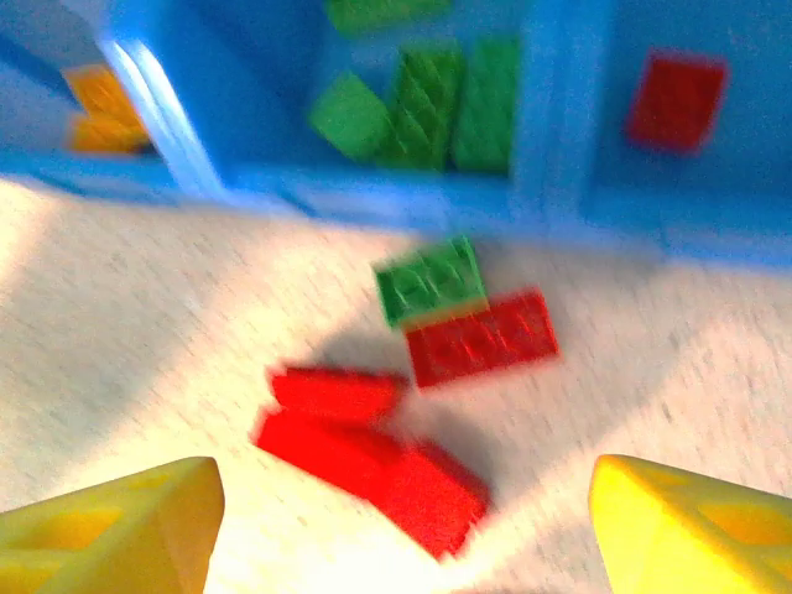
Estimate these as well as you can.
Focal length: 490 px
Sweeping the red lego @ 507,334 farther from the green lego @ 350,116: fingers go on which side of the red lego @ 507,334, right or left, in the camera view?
left

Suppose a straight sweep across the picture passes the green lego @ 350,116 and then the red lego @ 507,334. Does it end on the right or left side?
right

